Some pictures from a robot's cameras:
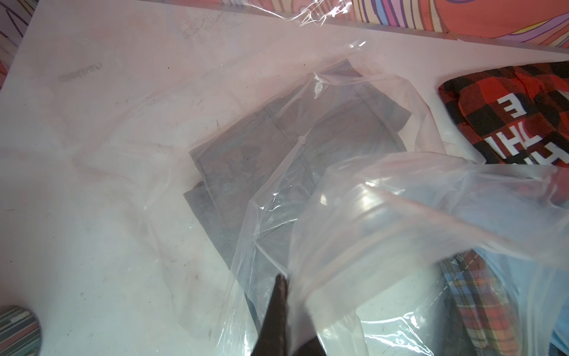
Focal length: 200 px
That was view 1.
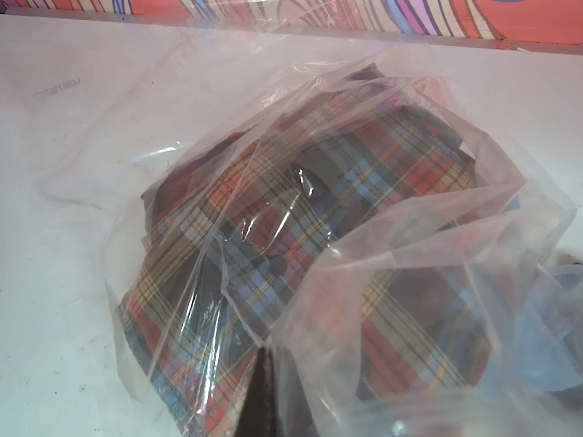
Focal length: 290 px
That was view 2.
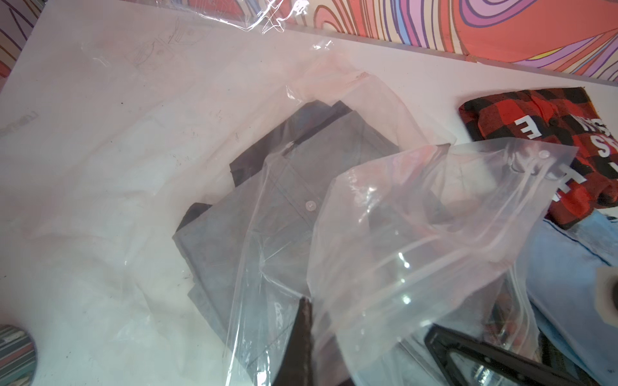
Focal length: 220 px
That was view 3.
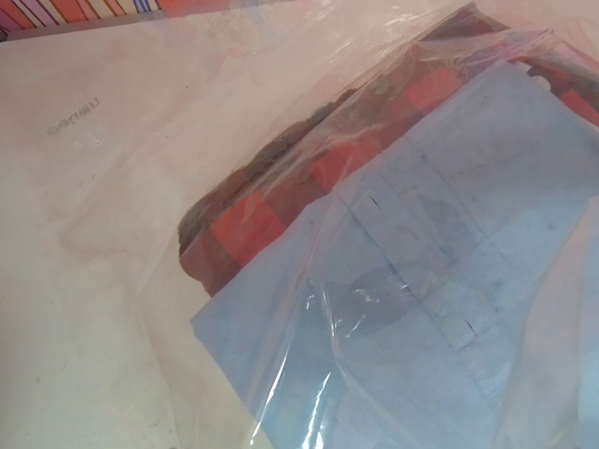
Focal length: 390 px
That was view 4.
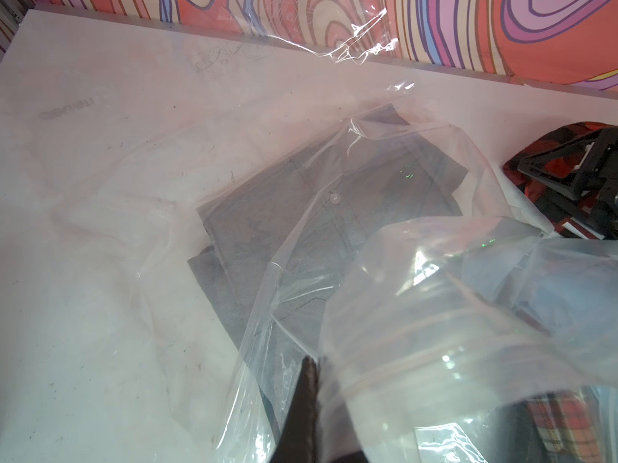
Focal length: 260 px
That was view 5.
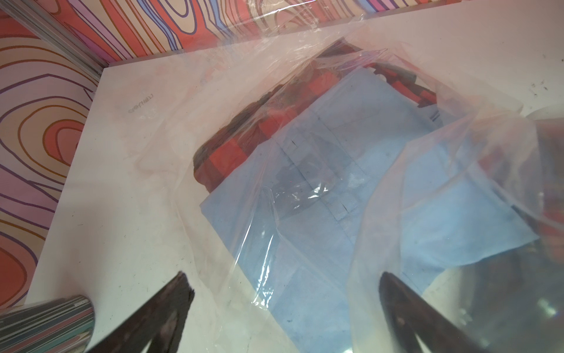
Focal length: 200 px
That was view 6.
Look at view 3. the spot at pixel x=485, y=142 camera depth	13 inches.
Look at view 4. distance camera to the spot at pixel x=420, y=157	10 inches.
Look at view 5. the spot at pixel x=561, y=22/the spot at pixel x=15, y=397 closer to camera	The spot at pixel x=15, y=397.
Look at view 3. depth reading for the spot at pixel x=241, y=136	12 inches.
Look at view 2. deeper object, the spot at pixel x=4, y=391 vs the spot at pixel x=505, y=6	The spot at pixel x=505, y=6.
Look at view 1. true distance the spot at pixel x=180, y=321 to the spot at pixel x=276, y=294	9 inches.
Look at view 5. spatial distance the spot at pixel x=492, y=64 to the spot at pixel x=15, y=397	29 inches.
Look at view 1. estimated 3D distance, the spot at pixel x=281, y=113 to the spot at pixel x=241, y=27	7 inches.
